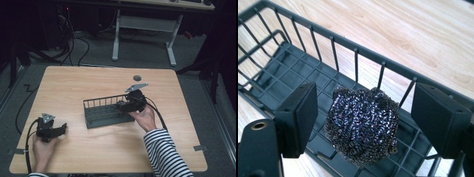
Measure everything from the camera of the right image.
How far is the point at x=455, y=96 from me, looking through this camera? In m, please. Format: JSON -> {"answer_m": 0.101}
Is the camera closer to the point at x=262, y=92 than to the dark steel-wool scouring ball located at x=362, y=124? Format: JSON -> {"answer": false}
Need depth of the point at x=399, y=32 from the camera. In m, please. Format: JSON -> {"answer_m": 0.285}
What is the depth separation between the point at x=359, y=47 and the point at x=428, y=12, the farther of the two? In m, please. Format: JSON -> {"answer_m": 0.170}
I'd like to know which is nearer the camera: the point at x=342, y=79 or the point at x=370, y=15. Format: JSON -> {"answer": "point at x=342, y=79"}
